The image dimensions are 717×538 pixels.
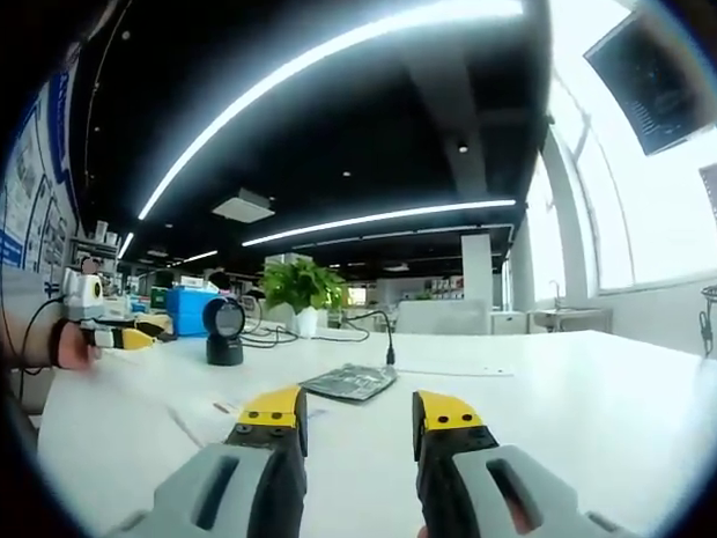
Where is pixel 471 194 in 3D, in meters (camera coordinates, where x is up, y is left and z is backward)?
(1.212, -1.807, -3.550)

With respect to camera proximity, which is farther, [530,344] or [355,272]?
[355,272]

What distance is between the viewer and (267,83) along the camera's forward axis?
1.516 meters

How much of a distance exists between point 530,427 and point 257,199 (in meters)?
4.350

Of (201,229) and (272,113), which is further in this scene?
(201,229)

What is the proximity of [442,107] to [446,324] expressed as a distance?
217.8 centimetres

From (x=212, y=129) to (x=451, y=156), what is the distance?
9.335 ft

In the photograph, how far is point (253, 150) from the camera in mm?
2711

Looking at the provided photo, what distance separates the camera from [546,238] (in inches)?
102.10

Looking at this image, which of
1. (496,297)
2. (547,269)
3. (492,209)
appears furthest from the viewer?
(496,297)

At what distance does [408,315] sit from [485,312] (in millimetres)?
375

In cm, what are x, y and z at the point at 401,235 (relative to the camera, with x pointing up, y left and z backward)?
(70.6, -90.7, -507.4)

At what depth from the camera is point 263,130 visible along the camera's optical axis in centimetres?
237.0

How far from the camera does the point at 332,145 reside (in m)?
2.719

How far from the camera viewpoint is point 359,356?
584 millimetres

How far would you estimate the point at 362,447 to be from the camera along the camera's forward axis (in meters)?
0.176

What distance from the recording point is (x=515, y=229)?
4.469m

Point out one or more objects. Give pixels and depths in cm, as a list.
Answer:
- silvery packet (348, 384): 33.8 cm
- potted plant (301, 288): 91.2 cm
- scanner (224, 332): 42.3 cm
